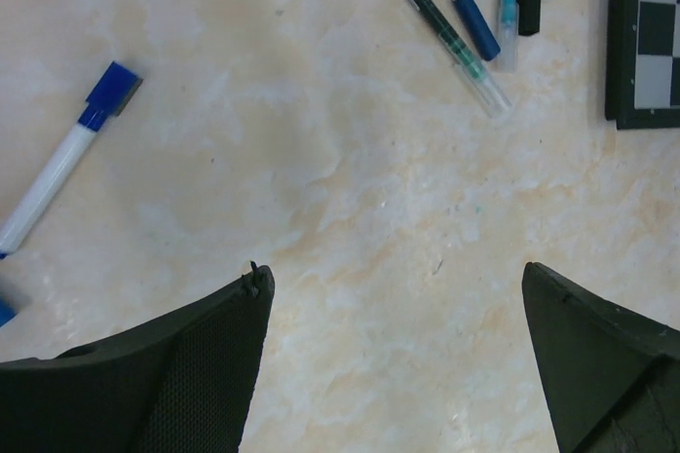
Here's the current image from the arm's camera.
Question: Determine if the end effector, advanced 20 cm along its pointing direction, would still be short of the blue cap near x=116, y=87.
Answer: no

Question: Determine if the end effector, advanced 10 cm along its pointing direction, would still be short of the green pen.
Answer: yes

Question: Is the gripper currently to the right of the green pen, so that it must move left?
Answer: no

Question: How far must I translate sideways so my jaws align with the blue cap near x=116, y=87? Tell me briefly.
Answer: That's 13.0 cm to the left.

